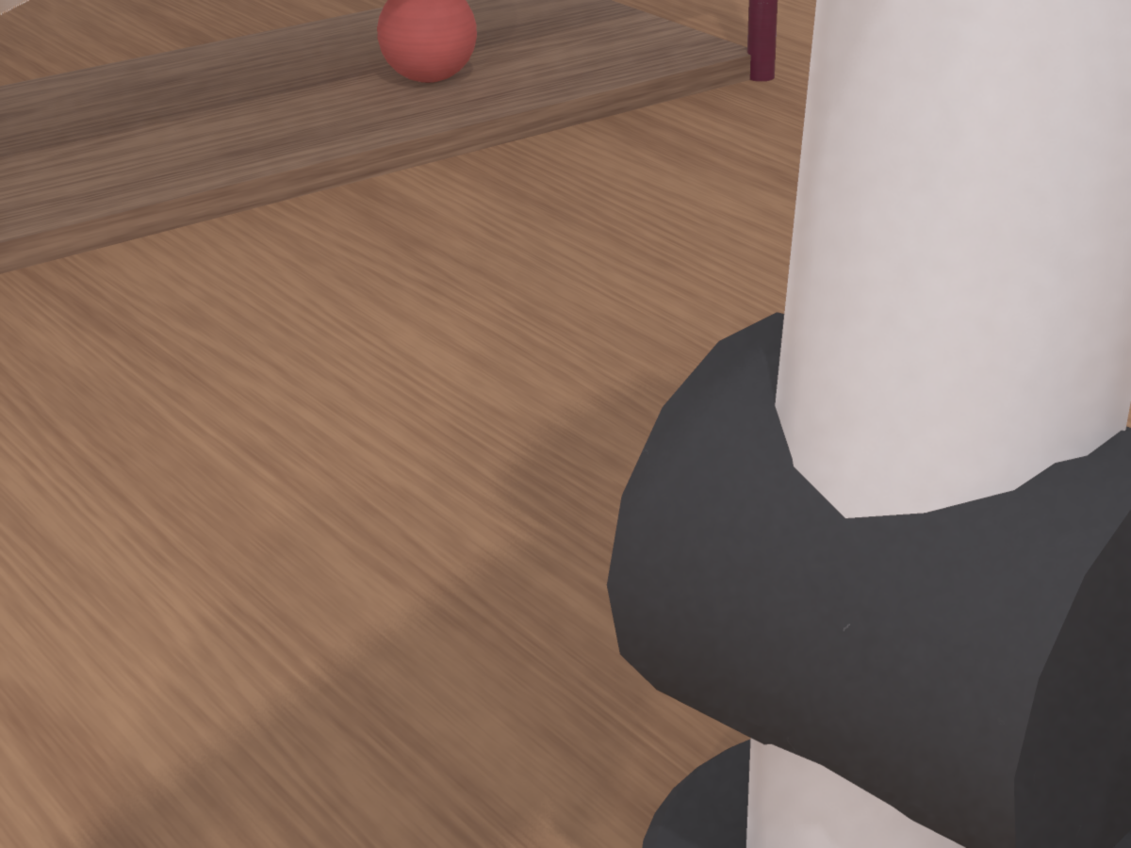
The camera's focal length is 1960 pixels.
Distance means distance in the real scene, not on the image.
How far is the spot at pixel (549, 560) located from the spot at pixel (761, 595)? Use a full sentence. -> The spot at pixel (549, 560) and the spot at pixel (761, 595) sit about 27.1 cm from each other.
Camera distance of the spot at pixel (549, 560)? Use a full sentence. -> The camera is separated from the spot at pixel (549, 560) by 69.7 cm.
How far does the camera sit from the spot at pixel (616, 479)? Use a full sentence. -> In this image, the depth of the spot at pixel (616, 479) is roughly 74.8 cm.
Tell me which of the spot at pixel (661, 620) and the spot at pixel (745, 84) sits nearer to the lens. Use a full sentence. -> Of the spot at pixel (661, 620) and the spot at pixel (745, 84), the shallower in depth is the spot at pixel (661, 620).
